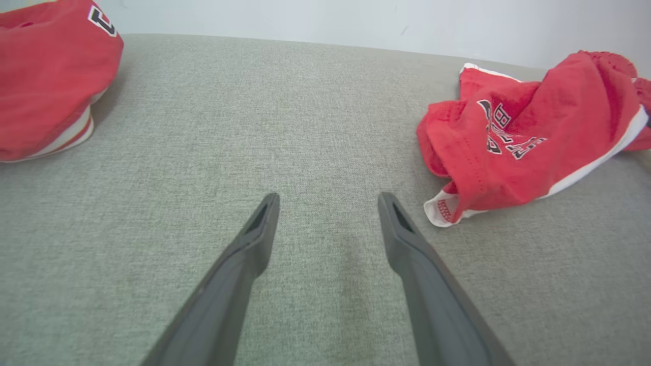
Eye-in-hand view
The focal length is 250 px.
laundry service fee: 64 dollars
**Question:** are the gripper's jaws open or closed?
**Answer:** open

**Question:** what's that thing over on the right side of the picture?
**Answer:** it's a red piece of clothing with white trim and lettering on it.

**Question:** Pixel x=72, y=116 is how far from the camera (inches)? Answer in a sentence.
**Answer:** The estimated depth of pixel x=72, y=116 from the camera is 5.5 in.

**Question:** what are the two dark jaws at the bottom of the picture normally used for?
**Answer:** gripping and picking things up

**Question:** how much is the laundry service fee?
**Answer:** the laundry service fee is 64 dollars.

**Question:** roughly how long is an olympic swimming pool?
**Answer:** 50 meters

